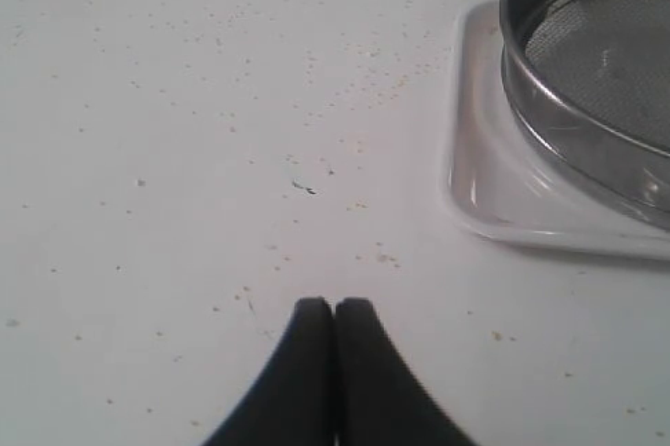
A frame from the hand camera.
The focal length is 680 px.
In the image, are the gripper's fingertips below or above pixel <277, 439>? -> above
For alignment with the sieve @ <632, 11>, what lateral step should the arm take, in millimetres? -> right: 178 millimetres
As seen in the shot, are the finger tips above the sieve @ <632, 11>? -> no
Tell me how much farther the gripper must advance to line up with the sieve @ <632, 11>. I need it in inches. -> 11.9 inches
